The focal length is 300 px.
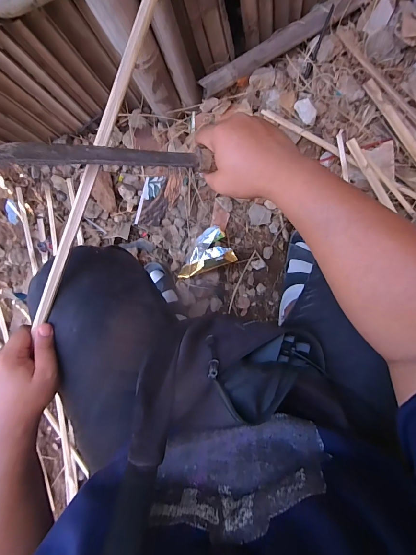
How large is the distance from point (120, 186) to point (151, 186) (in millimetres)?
77

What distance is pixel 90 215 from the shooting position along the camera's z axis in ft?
2.472

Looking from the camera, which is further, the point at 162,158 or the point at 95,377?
the point at 95,377

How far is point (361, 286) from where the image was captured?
0.898 feet

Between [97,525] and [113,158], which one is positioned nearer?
[97,525]

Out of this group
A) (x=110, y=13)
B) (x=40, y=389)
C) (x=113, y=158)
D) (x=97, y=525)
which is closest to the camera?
(x=97, y=525)

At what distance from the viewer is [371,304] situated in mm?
273

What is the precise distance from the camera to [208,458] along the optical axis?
0.301m

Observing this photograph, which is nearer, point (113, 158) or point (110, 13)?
point (113, 158)

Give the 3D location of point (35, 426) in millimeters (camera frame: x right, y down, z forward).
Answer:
(-209, 177, 385)

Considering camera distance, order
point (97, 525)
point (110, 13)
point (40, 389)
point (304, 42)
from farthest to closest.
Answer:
1. point (304, 42)
2. point (110, 13)
3. point (40, 389)
4. point (97, 525)

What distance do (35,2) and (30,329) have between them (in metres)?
0.465

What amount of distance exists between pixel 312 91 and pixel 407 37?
0.807 feet

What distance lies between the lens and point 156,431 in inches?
10.71

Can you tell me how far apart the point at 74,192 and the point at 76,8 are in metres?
0.380

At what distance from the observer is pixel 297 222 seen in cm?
29.8

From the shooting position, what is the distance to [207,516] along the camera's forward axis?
9.94 inches

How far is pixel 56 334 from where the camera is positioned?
15.31 inches

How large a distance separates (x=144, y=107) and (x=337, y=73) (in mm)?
471

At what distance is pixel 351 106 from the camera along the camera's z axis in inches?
27.04

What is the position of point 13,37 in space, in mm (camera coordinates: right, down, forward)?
(-331, -410, 484)

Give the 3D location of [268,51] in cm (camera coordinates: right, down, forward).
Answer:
(13.7, -51.8, 65.2)

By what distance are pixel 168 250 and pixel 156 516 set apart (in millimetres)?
583
